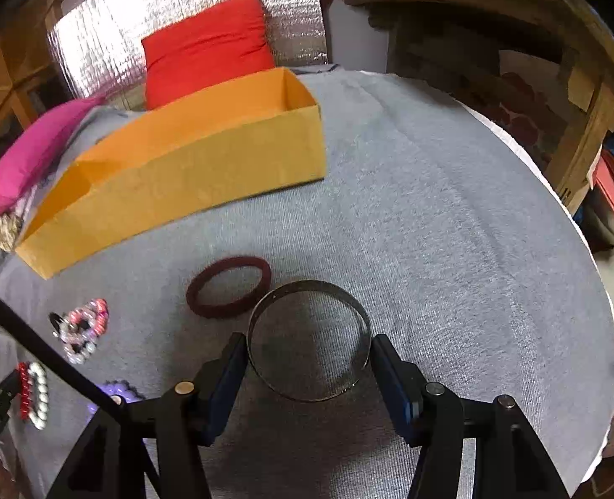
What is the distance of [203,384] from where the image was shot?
7.1 centimetres

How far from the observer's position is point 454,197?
182 millimetres

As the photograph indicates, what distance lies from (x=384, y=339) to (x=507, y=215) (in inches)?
6.47

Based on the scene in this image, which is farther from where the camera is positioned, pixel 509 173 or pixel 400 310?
pixel 509 173

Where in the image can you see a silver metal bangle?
(309, 340)

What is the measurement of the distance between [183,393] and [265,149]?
15.7 cm

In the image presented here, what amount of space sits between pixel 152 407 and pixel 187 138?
34.0 cm

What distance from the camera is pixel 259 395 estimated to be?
0.116 meters

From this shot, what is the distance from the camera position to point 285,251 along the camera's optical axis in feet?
0.558

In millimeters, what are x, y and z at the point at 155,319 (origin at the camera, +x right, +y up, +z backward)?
(-103, -46, -149)

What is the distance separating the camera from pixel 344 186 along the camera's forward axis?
0.201 meters

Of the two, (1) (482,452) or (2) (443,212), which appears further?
(2) (443,212)

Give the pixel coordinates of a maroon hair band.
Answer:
(229, 287)

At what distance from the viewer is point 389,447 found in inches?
3.64

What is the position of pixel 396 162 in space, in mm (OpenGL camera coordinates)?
(80, 79, -214)

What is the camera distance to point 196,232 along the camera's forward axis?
0.192 m

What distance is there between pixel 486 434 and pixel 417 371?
36mm

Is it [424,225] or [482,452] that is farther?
[424,225]

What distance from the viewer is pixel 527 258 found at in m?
0.143
